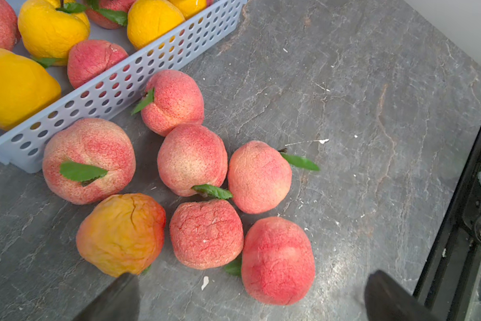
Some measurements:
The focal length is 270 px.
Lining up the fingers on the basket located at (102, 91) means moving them 0.145 metres to the left and 0.001 metres up.
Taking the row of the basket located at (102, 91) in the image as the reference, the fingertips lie below it.
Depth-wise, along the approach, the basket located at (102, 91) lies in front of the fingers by 0.188 metres.
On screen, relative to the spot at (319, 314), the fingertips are higher.
